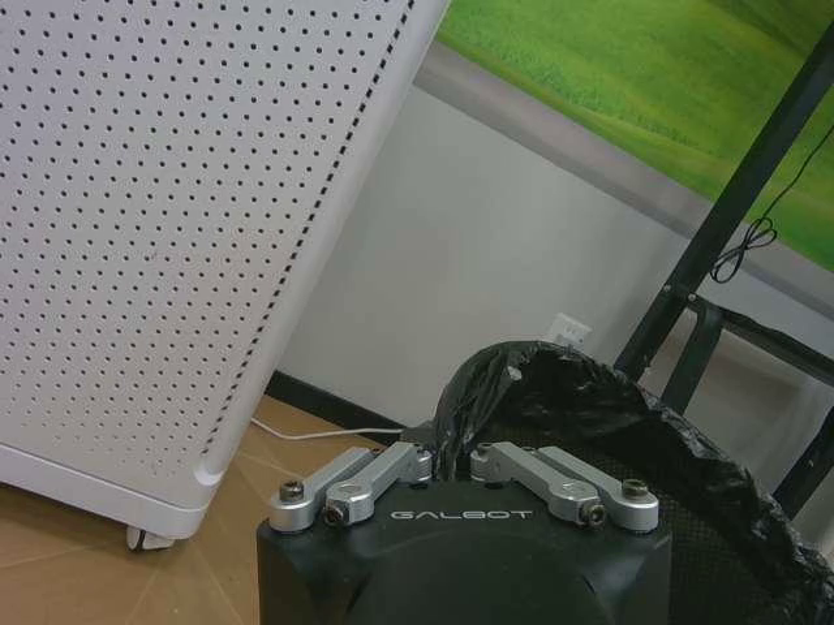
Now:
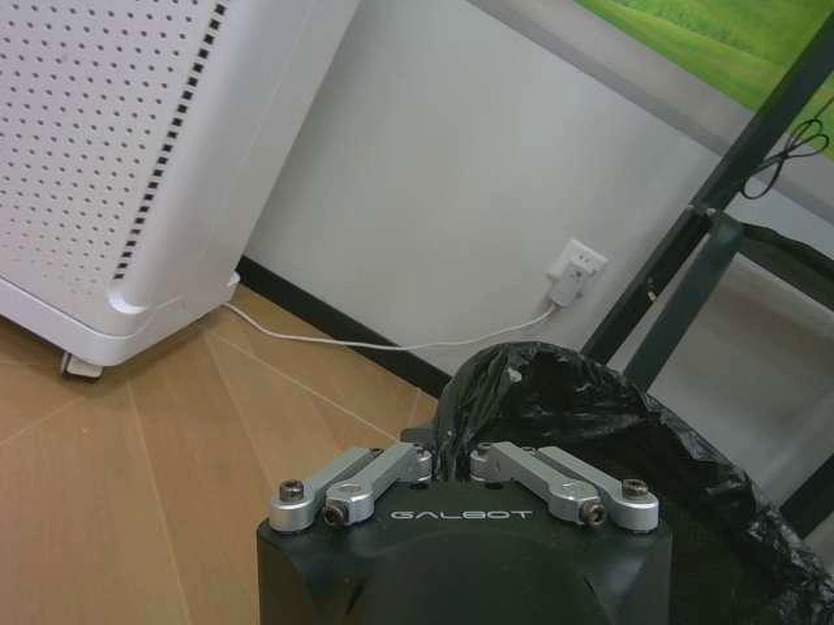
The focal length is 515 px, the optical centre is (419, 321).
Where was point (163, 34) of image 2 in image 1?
[257, 228]
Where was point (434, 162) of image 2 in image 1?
[430, 253]
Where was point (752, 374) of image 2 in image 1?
[716, 413]
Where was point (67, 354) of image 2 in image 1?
[138, 531]
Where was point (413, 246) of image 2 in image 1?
[414, 332]
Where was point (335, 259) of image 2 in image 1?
[337, 351]
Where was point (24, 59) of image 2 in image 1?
[105, 257]
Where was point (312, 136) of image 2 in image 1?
hidden
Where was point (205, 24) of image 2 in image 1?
[301, 218]
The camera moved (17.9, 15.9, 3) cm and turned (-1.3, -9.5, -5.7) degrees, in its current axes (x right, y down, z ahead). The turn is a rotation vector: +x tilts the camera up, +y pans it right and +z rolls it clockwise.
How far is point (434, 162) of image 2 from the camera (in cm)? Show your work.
In image 1: (430, 253)
Lens distortion: small
Without the rotation = (430, 253) rotated by (1.3, 9.5, 5.7) degrees = (524, 245)
Disparity in x = 524 - 434 = 90 px
Pixels from centre = 524 - 419 = 105 px
Depth = (focal length · move right - pixels from centre · move ahead) / disparity = (515 · 17.9 - 105 · 3) / 90 = (9218.5 - 315) / 90 = 8903.5 / 90 = 98.9 cm
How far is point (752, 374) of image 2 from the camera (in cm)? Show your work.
In image 1: (716, 413)
Lens distortion: small
Without the rotation = (716, 413) rotated by (1.3, 9.5, 5.7) degrees = (829, 448)
Disparity in x = 829 - 752 = 77 px
Pixels from centre = 829 - 419 = 410 px
Depth = (focal length · move right - pixels from centre · move ahead) / disparity = (515 · 17.9 - 410 · 3) / 77 = (9218.5 - 1230) / 77 = 7988.5 / 77 = 103.7 cm
